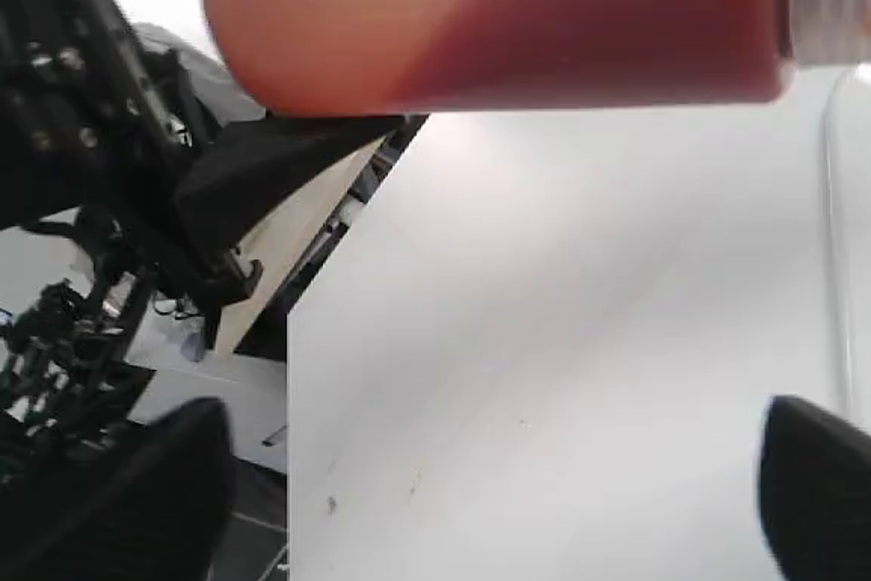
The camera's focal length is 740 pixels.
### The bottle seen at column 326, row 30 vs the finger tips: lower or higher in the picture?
higher

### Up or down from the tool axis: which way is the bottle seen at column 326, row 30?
up

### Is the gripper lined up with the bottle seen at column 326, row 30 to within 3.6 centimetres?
no

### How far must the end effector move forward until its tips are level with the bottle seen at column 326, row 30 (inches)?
2.6 inches

